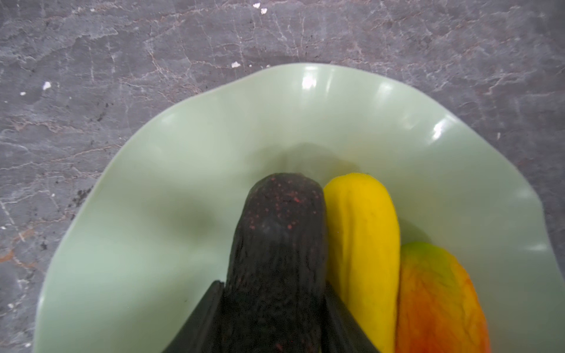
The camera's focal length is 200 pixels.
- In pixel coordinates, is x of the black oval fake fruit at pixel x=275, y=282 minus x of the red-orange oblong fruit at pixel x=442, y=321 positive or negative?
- negative
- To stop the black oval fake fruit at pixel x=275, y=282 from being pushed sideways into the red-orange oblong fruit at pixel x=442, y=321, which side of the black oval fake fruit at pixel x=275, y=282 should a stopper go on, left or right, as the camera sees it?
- right
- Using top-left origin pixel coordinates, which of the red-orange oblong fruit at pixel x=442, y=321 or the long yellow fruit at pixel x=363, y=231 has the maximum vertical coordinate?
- the red-orange oblong fruit
